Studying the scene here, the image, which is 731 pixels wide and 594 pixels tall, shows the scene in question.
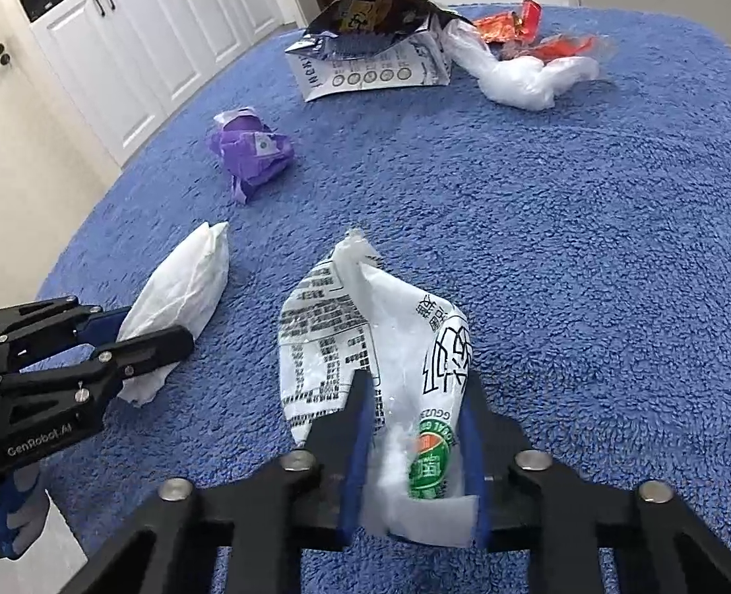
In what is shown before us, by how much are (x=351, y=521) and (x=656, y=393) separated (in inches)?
4.47

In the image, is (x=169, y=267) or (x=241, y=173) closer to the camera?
(x=169, y=267)

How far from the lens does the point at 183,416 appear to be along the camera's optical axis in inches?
7.20

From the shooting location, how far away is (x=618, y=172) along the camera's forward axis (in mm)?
176

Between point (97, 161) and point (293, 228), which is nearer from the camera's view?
point (293, 228)

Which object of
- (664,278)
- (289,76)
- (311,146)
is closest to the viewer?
(664,278)

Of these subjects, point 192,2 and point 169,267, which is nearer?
point 169,267

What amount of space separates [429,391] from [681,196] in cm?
16.4

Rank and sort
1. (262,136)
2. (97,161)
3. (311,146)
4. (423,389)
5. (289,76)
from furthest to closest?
(97,161), (289,76), (311,146), (262,136), (423,389)

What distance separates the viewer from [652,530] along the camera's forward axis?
0.051m

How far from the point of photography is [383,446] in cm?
10.7

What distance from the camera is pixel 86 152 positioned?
147.8 centimetres

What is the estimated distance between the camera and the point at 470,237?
18.5 centimetres

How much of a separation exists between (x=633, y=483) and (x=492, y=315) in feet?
0.283

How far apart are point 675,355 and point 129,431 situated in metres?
0.262

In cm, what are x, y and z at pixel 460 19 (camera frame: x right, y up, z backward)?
(6.2, 19.5, -23.2)

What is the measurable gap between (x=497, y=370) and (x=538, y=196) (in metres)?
0.094

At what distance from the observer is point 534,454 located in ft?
0.252

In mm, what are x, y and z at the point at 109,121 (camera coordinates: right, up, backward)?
(-1183, 759, -1443)

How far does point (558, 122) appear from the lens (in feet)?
0.693

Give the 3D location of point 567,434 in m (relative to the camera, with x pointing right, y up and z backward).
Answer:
(0.068, -0.048, -0.122)

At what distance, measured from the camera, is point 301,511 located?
72mm

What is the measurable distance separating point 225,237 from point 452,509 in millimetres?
179
